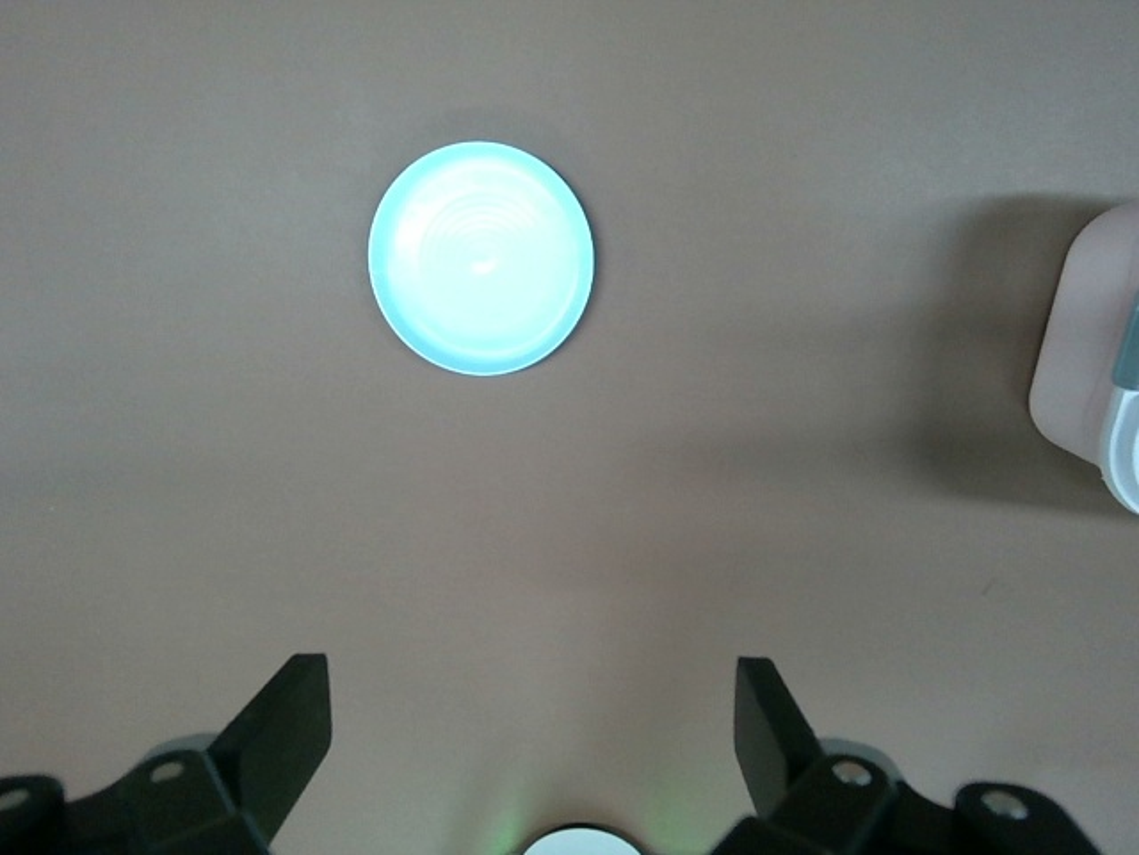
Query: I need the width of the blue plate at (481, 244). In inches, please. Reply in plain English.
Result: The true width of the blue plate at (481, 244) is 7 in.
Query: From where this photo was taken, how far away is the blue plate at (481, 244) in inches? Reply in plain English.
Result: The depth of the blue plate at (481, 244) is 22 in.
